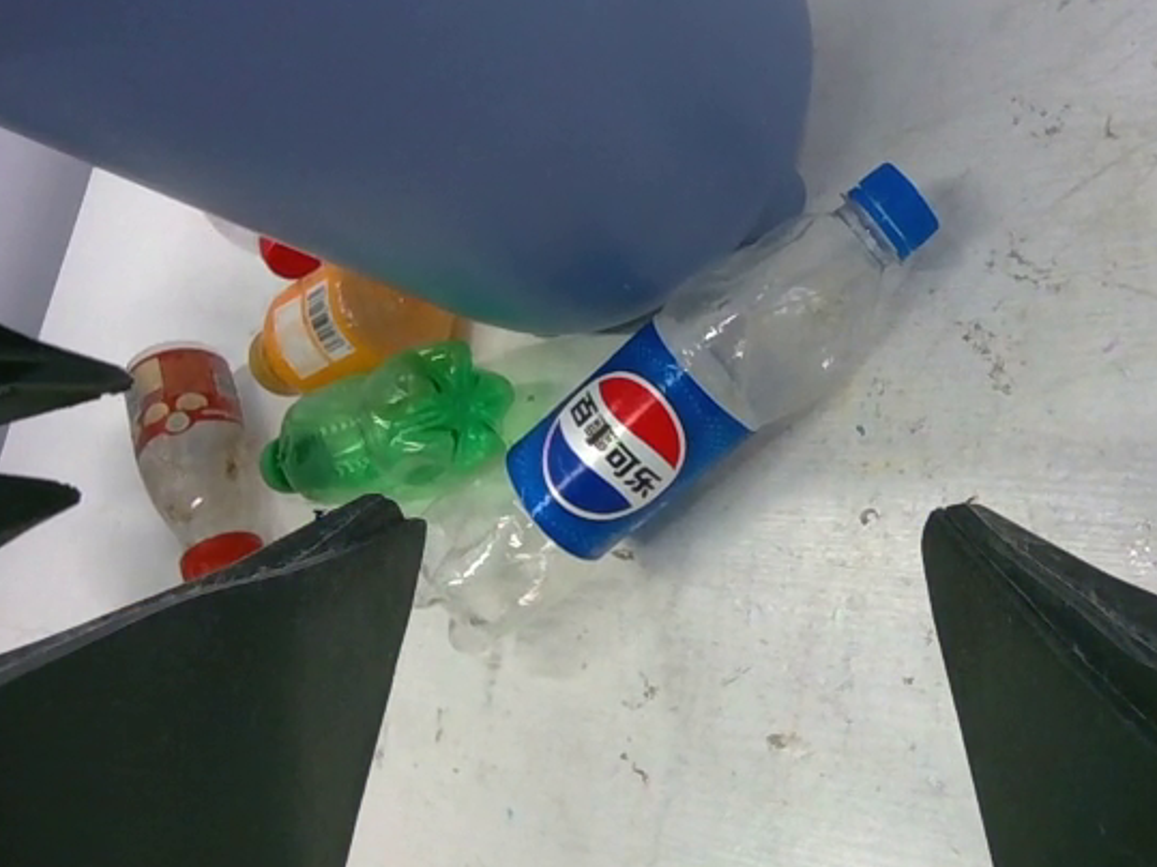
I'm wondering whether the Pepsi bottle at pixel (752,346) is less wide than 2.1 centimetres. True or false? false
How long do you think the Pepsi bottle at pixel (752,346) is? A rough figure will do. 23 centimetres
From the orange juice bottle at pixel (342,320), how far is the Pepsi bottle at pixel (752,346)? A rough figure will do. 20 centimetres
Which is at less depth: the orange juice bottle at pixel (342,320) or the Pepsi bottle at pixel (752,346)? the Pepsi bottle
